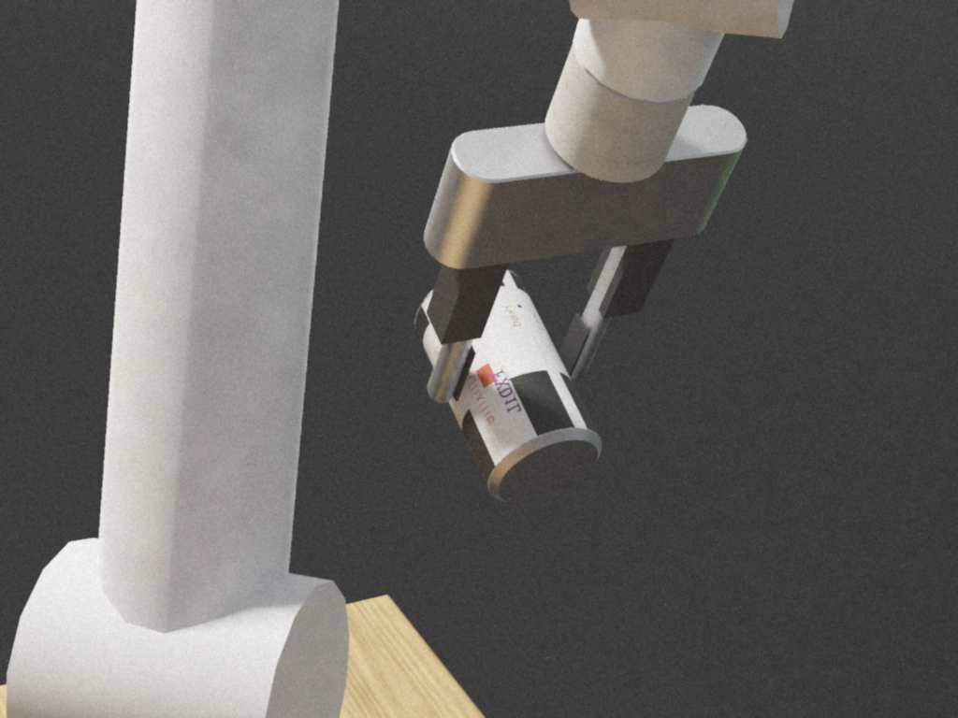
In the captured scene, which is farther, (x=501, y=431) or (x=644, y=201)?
(x=501, y=431)

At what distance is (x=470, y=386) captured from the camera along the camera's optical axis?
989 millimetres

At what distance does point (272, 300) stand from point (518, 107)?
3.337 metres

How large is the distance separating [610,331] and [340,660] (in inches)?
87.39

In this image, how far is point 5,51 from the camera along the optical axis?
13.618 ft

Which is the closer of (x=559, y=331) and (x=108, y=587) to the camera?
(x=108, y=587)

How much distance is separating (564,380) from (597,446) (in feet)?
0.132

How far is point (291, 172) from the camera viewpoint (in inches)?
22.32

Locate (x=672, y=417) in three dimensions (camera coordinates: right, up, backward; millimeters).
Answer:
(271, -82, -2572)

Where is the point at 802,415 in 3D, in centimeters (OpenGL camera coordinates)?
(45.6, -8.0, -258.7)

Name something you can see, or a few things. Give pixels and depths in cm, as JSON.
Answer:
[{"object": "can", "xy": [519, 404], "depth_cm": 97.0}]

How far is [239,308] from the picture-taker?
0.566 metres

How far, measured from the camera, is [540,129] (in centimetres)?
86.7

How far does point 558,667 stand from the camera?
79.38 inches

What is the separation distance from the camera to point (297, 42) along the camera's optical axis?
0.559 metres

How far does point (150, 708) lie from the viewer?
0.574m

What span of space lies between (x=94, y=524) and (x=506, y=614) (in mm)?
540

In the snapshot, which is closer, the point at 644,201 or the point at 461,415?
the point at 644,201
